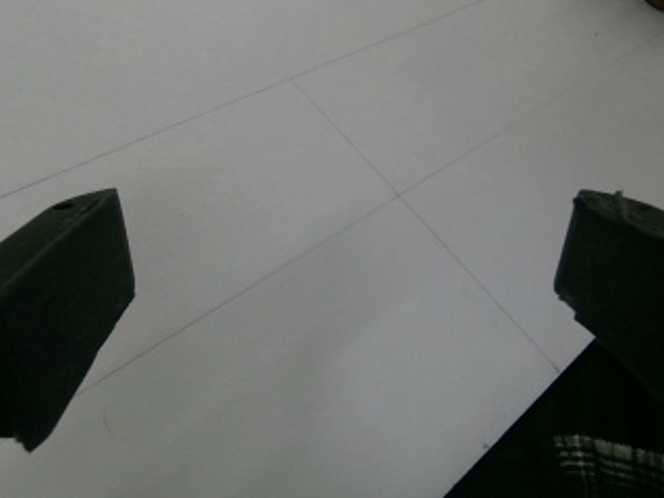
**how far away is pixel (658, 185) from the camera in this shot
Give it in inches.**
Approximately 10.5 inches.

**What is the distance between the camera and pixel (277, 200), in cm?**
It's about 21.2 centimeters away.

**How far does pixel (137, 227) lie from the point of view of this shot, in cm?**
I'd estimate 19.2 centimeters.

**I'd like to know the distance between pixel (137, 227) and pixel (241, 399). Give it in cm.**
My estimate is 8.7 centimeters.

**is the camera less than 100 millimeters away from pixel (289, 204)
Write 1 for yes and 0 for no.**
0

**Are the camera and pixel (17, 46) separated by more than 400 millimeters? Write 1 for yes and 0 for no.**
0

